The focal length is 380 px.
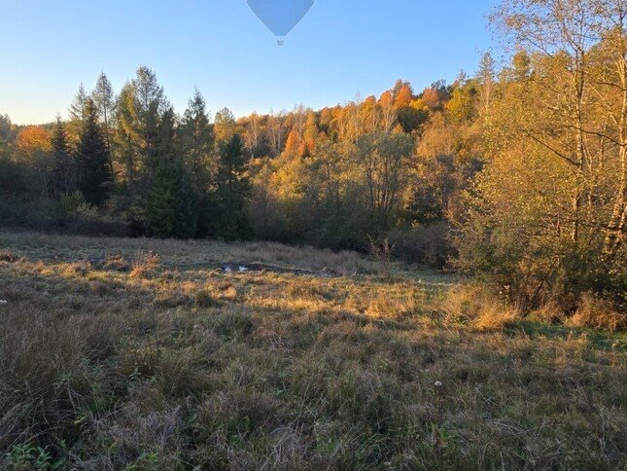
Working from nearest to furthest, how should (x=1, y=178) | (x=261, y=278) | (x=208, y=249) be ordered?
(x=261, y=278) < (x=208, y=249) < (x=1, y=178)

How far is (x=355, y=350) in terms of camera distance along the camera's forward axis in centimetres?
553

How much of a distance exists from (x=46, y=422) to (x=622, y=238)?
452 inches

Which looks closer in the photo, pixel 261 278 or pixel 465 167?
pixel 261 278

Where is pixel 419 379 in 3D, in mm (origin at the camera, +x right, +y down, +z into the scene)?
(1203, 1674, 4630)

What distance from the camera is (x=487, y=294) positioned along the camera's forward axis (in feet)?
33.5

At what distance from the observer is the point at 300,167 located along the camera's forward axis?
35835mm

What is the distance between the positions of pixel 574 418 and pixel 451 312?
190 inches

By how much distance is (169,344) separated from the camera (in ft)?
16.4

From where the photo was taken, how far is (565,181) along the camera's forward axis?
967 cm

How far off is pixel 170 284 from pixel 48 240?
14517 mm

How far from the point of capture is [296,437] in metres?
2.91

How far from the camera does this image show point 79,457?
2.51 meters

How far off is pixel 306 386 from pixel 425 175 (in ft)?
103

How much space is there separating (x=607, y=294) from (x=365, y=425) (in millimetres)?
8947

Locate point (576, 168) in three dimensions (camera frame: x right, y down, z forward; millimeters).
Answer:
(6335, -1635, 9929)

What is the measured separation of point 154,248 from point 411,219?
21.3 metres

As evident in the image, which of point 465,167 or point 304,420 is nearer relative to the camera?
point 304,420

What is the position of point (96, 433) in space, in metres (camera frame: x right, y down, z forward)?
(-1.65, 1.49, 2.77)

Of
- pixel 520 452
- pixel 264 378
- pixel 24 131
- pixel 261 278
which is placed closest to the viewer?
pixel 520 452

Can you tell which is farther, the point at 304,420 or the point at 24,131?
the point at 24,131

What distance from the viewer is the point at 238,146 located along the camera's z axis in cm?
3163

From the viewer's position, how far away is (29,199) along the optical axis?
29951mm
